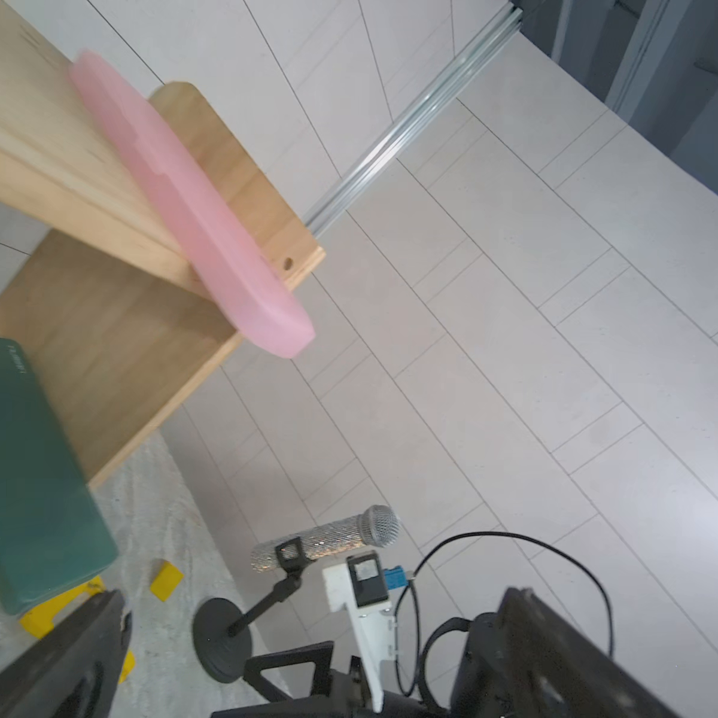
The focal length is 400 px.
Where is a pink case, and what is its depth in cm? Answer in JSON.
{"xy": [253, 297], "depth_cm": 18.2}
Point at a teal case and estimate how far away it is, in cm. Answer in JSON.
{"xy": [46, 542], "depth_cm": 25.7}
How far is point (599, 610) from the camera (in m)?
0.575
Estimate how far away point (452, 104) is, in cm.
69.2
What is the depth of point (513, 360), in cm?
63.9
